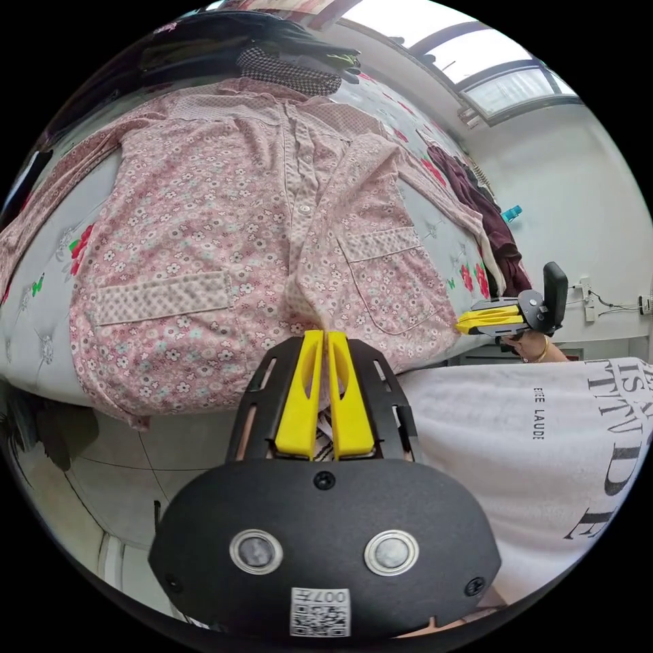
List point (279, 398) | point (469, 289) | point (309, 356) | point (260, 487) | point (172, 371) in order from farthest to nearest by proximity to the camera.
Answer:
point (469, 289)
point (172, 371)
point (309, 356)
point (279, 398)
point (260, 487)

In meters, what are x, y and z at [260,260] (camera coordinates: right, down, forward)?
(-0.069, -0.073, 0.179)

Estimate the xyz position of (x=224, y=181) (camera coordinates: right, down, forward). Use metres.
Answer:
(-0.122, -0.176, 0.162)

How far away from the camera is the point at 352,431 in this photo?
2.61 inches

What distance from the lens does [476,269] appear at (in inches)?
18.40

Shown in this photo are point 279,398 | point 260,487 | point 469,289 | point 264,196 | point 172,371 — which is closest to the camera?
point 260,487

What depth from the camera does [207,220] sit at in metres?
0.154

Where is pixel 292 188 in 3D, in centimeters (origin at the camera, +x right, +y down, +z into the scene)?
(-4.5, -17.4, 18.9)

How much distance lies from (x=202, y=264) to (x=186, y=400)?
13.0 cm

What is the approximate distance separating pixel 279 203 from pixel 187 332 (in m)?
0.165

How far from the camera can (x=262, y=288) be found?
176 millimetres

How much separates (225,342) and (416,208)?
0.417m

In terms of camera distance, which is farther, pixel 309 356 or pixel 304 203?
pixel 304 203

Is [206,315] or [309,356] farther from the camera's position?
[206,315]

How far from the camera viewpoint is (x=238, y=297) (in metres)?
0.164

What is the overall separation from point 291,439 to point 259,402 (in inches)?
0.84

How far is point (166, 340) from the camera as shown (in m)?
0.130

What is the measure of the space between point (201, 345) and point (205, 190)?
17.2cm

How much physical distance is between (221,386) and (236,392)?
0.051 ft

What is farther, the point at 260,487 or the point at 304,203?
the point at 304,203

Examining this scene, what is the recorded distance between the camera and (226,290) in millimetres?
159

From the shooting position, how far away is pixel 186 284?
14.2cm

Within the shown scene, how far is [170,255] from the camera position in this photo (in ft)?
0.451
